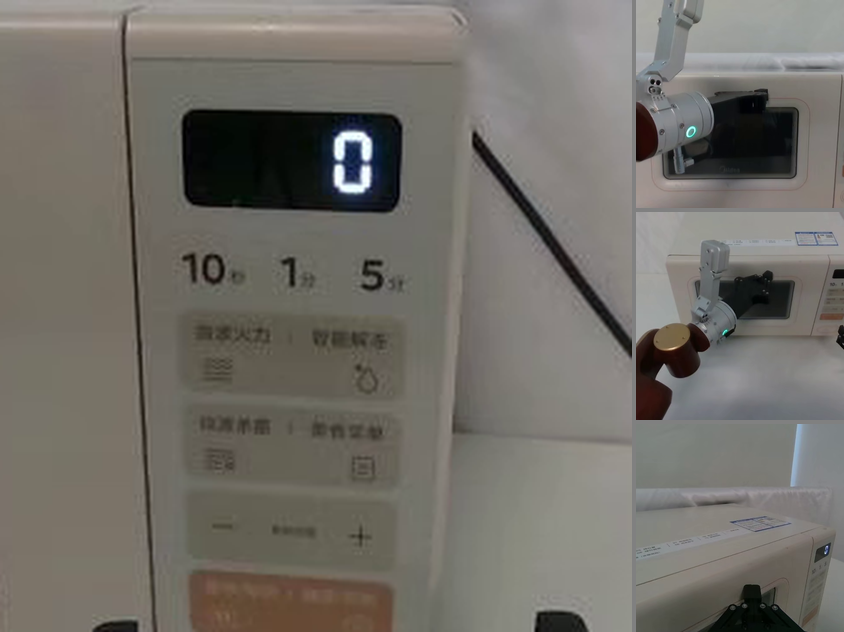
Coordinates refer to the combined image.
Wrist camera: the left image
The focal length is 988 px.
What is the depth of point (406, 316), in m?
0.24
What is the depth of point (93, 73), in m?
0.23
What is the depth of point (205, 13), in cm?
22.7
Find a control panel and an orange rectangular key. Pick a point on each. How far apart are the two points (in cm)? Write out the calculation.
Control panel: pixel (295, 466), depth ~ 25.9 cm
Orange rectangular key: pixel (295, 608), depth ~ 27.6 cm
Offset across the image ~ 4.2 cm
Depth offset = 27.6 - 25.9 = 1.7 cm
Distance = sqrt(offset across the image**2 + depth offset**2) = sqrt(4.2**2 + 1.7**2) = 4.5 cm
